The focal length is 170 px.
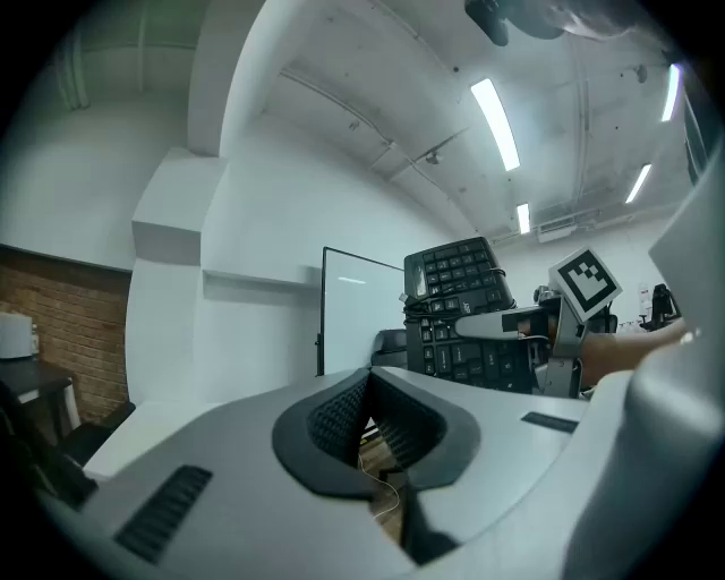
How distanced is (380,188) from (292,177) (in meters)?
1.12

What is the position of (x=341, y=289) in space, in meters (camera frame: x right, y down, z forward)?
(-0.149, 0.014, 1.136)

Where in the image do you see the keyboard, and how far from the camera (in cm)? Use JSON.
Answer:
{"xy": [468, 312], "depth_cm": 20.7}

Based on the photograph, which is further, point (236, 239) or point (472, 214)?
point (472, 214)

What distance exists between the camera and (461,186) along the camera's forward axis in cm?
230.3

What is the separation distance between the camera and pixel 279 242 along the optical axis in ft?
3.46

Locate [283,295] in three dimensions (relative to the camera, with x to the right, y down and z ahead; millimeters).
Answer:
(-572, 55, 1159)

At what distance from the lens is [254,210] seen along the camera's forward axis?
0.97 meters

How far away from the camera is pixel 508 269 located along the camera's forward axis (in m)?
3.70

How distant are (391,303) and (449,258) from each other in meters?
1.21

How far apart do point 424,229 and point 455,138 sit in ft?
4.34

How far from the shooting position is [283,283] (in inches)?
42.67

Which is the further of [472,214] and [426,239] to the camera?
[472,214]

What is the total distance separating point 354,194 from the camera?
1617 millimetres

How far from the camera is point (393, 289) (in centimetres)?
149.0

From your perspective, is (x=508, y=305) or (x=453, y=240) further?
(x=453, y=240)

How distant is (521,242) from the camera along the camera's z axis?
3.54 meters

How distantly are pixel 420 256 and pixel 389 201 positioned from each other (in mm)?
2029
